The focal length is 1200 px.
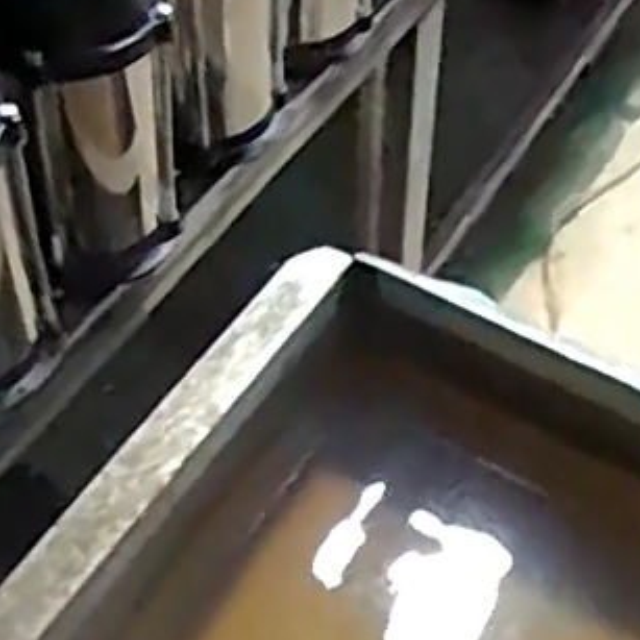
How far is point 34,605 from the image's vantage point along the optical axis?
2.330 feet

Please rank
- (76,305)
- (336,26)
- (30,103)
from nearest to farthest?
(30,103)
(76,305)
(336,26)

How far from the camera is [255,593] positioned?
934mm

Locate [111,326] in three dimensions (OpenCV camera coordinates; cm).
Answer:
(-15.6, 0.4, 89.5)

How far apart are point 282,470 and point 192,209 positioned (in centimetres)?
21.8

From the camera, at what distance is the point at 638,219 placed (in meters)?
2.02

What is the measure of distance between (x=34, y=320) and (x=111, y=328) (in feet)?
0.29

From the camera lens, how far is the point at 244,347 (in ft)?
2.80

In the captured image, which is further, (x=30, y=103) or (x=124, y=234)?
(x=124, y=234)

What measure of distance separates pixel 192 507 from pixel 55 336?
0.17 metres

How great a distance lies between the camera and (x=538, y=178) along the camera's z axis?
201.5cm

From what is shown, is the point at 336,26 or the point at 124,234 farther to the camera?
the point at 336,26

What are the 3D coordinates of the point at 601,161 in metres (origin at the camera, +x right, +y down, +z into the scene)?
(0.473, -0.267, 2.013)

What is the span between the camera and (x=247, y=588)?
93.4 centimetres

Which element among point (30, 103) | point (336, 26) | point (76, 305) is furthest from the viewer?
point (336, 26)

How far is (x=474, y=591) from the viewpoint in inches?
34.61

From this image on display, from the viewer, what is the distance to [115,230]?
0.87 metres

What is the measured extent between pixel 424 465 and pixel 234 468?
0.519 feet

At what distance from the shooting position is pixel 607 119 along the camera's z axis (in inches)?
84.74

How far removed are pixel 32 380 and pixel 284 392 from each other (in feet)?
0.60

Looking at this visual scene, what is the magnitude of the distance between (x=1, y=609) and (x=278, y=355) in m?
0.25

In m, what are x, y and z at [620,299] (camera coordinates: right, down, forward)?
(0.472, -0.034, 1.895)

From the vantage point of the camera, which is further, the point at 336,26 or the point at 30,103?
the point at 336,26
